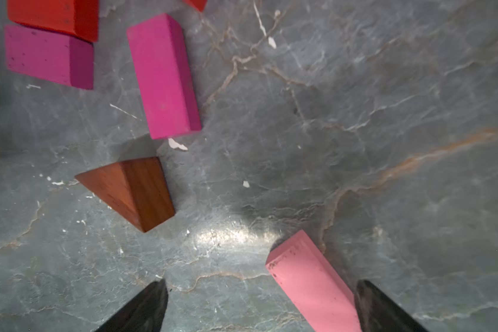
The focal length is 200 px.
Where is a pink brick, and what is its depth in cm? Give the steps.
Position in the image: (51, 56)
Edge pixels: (44, 78), (54, 32)
Apparent size = sqrt((54 - 44)**2 + (78 - 32)**2) = 47 px
Actual size ~ 3.0 cm
Distance from the camera = focal length * actual size / apparent size = 200 * 3.0 / 47 = 12.8 cm
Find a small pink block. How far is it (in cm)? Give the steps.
Position in the image: (157, 46)
Edge pixels: (138, 82), (189, 70)
Apparent size = sqrt((189 - 138)**2 + (82 - 70)**2) = 52 px
Actual size ~ 3.1 cm
Distance from the camera = focal length * actual size / apparent size = 200 * 3.1 / 52 = 11.9 cm
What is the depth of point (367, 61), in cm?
10.1
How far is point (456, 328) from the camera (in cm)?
11.2
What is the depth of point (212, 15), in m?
0.116
